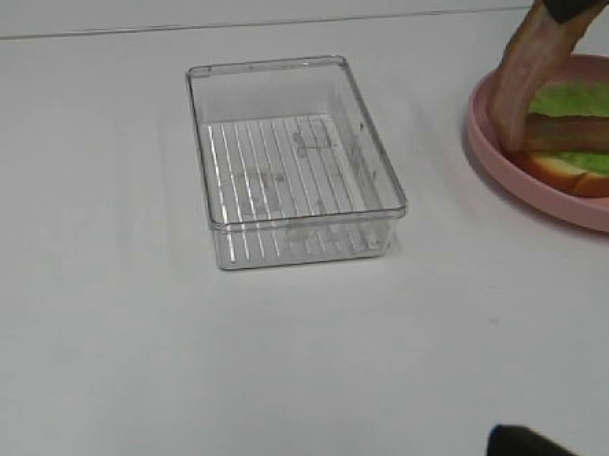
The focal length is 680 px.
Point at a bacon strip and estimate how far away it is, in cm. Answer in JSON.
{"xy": [540, 44], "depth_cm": 47.0}
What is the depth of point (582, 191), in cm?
50.8
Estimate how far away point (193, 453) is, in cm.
38.7
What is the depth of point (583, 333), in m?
0.44
